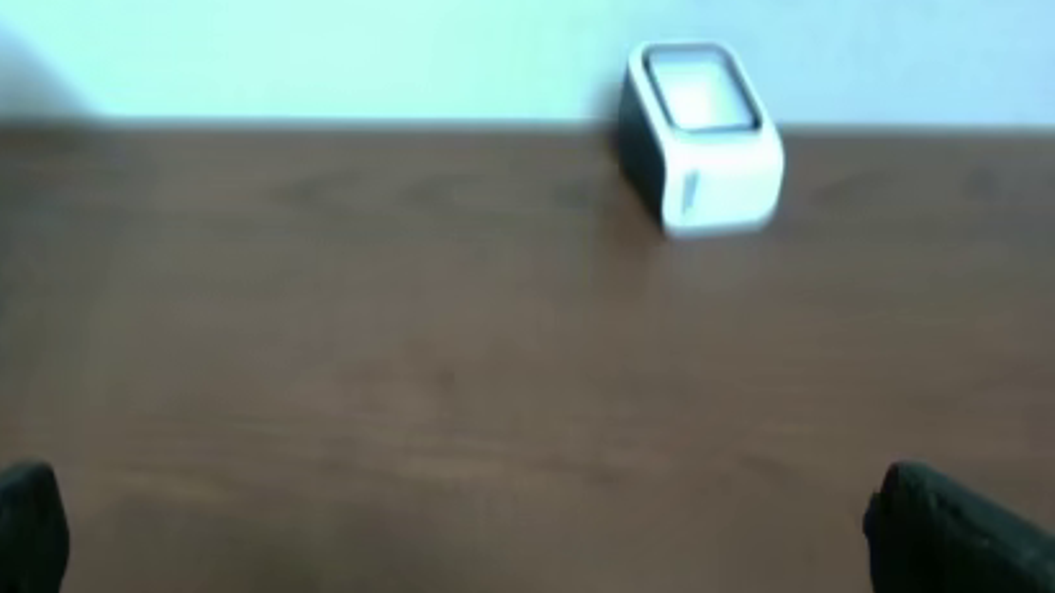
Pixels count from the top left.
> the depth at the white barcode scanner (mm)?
552 millimetres
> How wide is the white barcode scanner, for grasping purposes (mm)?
119 millimetres
